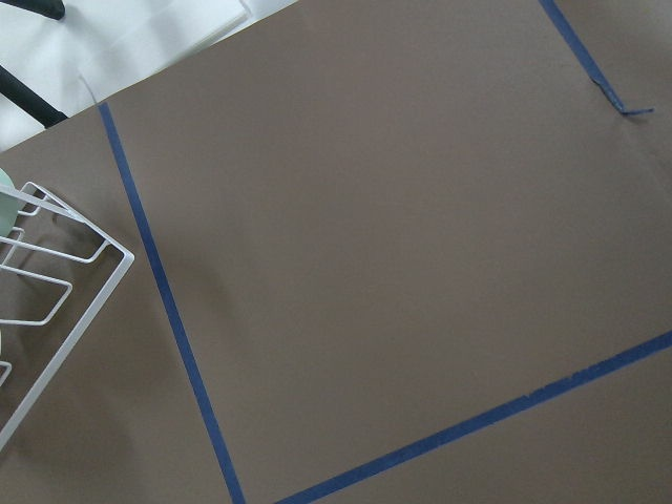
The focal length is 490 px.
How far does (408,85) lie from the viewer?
0.422m

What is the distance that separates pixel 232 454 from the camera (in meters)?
0.386

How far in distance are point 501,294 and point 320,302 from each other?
0.142 meters

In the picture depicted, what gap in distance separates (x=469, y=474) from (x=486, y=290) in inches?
5.35

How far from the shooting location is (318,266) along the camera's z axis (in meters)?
0.404

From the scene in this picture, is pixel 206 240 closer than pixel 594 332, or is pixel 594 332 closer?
pixel 594 332

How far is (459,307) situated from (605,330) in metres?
0.106

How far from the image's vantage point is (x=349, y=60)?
0.436m

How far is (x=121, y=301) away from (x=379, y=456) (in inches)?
9.98

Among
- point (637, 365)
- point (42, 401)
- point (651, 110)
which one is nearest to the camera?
point (637, 365)

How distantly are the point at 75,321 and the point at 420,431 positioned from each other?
1.014 ft

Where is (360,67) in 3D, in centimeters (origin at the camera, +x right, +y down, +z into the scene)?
(2.1, -16.6, 43.2)

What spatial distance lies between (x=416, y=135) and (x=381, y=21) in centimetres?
11.5

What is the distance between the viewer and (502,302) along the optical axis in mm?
375

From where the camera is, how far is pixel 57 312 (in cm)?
43.5

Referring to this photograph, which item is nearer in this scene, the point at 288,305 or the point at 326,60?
the point at 288,305

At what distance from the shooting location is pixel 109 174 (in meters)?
0.453

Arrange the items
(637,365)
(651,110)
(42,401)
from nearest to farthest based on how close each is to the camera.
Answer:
(637,365), (651,110), (42,401)

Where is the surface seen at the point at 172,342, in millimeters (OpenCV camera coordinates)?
(-138, 74, 412)

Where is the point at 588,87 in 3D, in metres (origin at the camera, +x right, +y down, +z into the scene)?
(0.205, -0.136, 0.396)

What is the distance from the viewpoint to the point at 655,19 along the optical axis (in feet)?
1.304

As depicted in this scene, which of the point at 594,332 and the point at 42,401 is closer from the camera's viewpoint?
the point at 594,332

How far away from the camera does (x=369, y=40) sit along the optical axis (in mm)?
436
